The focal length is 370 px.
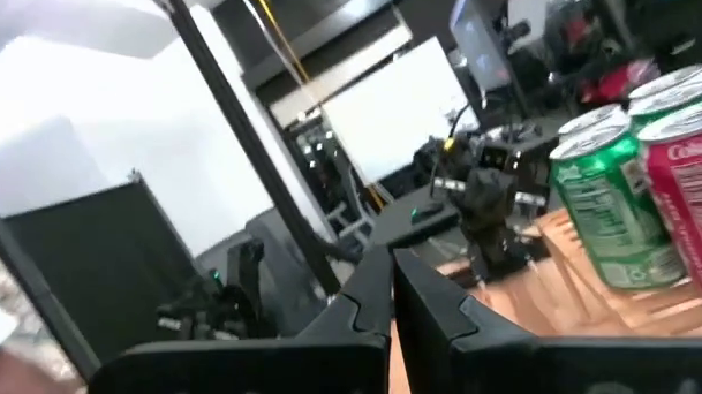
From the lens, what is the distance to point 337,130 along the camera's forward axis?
3675 millimetres

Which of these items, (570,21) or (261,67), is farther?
(261,67)

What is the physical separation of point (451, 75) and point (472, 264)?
2848 millimetres

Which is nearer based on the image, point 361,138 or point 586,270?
point 586,270

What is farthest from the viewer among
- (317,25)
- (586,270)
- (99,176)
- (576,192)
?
(317,25)

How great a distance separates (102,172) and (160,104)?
0.82 m

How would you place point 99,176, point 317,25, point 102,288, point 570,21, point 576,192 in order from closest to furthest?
point 576,192
point 102,288
point 99,176
point 570,21
point 317,25

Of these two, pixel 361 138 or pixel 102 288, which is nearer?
pixel 102 288

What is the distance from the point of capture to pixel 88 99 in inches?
111.04

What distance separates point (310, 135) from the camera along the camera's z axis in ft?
12.59

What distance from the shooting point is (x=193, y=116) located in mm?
3382

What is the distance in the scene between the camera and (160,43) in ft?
11.14

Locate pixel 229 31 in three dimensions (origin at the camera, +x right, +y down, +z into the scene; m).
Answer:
(-1.192, -1.634, 3.706)

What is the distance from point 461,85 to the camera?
3.31 m

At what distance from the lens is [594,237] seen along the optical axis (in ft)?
0.90

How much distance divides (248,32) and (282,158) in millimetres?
1263

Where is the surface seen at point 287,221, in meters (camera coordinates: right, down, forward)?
(-0.140, 0.055, 0.840)

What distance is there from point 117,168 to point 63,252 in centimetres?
99.0

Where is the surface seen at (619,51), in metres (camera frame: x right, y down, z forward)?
(1.705, -0.927, 2.289)

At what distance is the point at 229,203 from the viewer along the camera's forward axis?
3320 millimetres

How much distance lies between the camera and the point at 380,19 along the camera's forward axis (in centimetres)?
343.4

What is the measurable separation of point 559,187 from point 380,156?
332.7cm

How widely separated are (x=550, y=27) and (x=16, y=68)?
4040 millimetres
